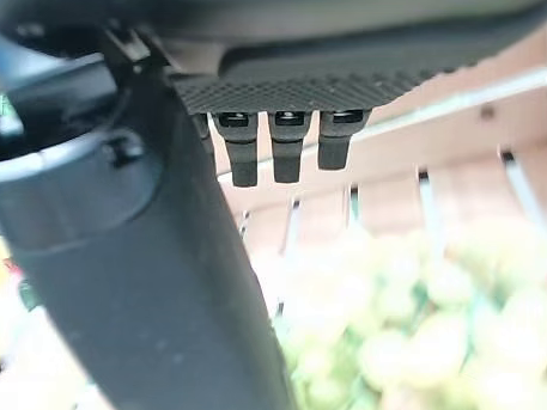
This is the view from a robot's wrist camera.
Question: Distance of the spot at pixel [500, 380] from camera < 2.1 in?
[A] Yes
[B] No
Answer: B

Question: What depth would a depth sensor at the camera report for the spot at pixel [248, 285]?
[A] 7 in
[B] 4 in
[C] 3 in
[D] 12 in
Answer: C

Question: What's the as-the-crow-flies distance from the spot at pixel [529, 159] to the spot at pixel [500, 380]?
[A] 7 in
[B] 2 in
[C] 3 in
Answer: A

